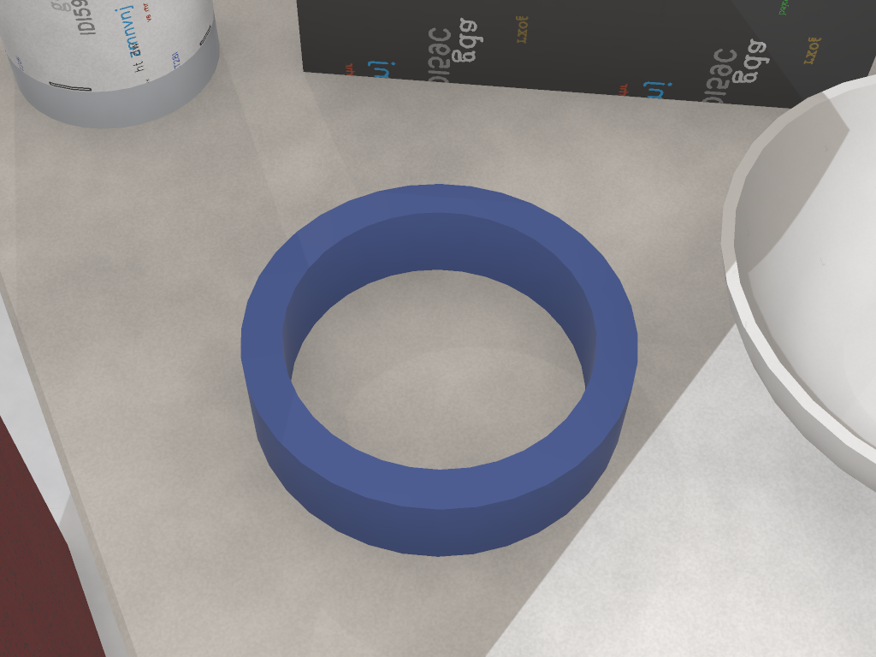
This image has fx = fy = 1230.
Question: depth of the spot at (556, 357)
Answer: 12.7 inches.

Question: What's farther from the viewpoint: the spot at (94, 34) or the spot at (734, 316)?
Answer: The spot at (94, 34).

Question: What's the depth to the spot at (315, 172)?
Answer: 14.1 inches.

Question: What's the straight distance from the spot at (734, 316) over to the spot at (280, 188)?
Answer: 5.5 inches.

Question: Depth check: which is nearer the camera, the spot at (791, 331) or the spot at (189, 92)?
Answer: The spot at (791, 331).

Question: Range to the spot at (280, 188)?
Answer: 14.0 inches.

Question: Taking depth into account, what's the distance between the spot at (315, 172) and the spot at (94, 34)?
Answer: 2.8 inches.

